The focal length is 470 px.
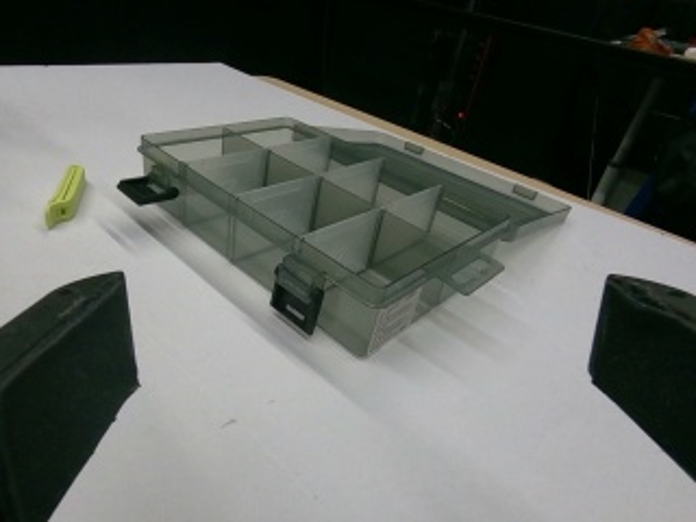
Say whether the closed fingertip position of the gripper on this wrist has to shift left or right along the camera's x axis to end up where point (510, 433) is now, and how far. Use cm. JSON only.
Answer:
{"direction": "right", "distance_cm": 6.4}

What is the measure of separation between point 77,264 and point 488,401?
0.212 metres

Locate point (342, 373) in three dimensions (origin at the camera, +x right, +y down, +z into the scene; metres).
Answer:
(-0.003, 0.049, 0.208)

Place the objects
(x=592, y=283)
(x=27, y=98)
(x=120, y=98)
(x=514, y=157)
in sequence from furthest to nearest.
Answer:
(x=514, y=157) > (x=120, y=98) > (x=27, y=98) > (x=592, y=283)

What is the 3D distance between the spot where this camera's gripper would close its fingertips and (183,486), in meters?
0.096

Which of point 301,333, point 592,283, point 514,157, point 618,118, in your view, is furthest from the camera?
point 514,157

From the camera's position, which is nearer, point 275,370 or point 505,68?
point 275,370

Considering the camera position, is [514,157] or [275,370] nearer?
[275,370]

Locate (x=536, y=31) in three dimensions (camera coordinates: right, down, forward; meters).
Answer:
(0.509, -0.623, 1.305)

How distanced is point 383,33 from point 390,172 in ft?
5.426

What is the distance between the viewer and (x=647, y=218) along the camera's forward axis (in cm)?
90.1

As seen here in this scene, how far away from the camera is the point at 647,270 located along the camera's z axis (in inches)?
13.67

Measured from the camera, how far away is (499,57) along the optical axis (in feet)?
5.679

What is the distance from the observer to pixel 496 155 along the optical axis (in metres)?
1.866

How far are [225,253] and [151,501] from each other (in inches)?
5.59

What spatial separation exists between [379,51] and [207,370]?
183.3 centimetres

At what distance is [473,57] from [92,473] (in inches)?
73.52

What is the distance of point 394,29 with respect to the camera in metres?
1.758

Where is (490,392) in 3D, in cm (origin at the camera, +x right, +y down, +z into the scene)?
(6.3, 5.9, 21.5)

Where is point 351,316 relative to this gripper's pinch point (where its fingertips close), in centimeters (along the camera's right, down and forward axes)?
(-0.1, 1.8, 9.5)

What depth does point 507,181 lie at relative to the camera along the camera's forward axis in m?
0.423

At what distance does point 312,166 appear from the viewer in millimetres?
349

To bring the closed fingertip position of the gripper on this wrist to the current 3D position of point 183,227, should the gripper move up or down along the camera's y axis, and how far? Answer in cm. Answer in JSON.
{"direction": "up", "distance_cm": 2.7}

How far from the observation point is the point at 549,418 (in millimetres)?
208

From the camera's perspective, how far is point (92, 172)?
323 mm

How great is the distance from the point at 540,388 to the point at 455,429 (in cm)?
5.6

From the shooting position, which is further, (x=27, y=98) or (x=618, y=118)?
(x=618, y=118)
